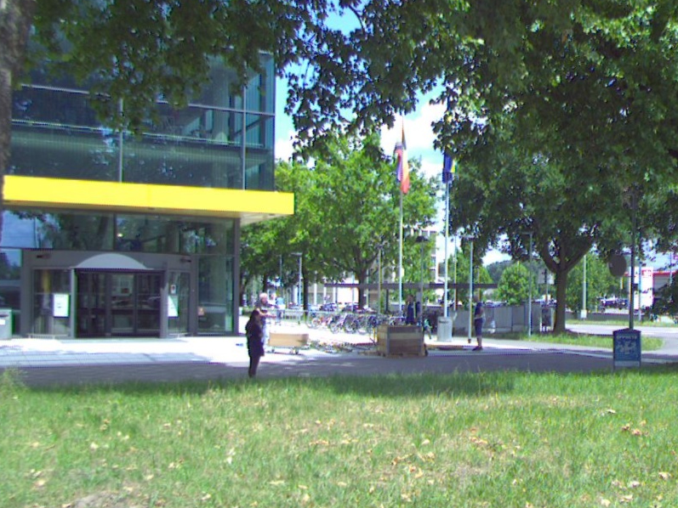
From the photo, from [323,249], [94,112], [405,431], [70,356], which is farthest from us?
[323,249]

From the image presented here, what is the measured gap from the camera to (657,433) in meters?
7.60

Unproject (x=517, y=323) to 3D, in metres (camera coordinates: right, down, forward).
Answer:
(9.44, 3.49, 43.67)

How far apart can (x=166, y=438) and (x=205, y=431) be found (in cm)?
38

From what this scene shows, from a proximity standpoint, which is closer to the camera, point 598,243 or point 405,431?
point 405,431

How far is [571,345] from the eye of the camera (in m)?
30.2

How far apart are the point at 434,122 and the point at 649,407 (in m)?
7.78

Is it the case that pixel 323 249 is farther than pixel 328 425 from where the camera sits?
Yes

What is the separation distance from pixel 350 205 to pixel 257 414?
52.2 meters

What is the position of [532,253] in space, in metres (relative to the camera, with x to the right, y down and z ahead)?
(8.66, -0.04, 37.20)

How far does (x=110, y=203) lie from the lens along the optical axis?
29454 mm

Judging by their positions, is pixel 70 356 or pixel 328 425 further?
pixel 70 356

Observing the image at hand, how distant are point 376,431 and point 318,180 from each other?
173ft

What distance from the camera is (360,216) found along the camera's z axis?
59347 millimetres

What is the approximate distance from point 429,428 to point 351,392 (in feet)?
11.0

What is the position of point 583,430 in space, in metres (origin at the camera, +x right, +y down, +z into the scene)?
(2.30, 1.60, 7.69)

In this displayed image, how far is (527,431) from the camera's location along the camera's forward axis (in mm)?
7679

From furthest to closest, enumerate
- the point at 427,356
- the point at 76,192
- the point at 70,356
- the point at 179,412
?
the point at 76,192, the point at 427,356, the point at 70,356, the point at 179,412

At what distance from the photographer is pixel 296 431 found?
799 centimetres

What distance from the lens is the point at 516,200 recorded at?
122 ft

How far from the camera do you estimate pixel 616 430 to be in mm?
7733

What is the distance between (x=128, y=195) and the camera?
94.7 ft

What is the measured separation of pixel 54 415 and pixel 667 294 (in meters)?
14.9
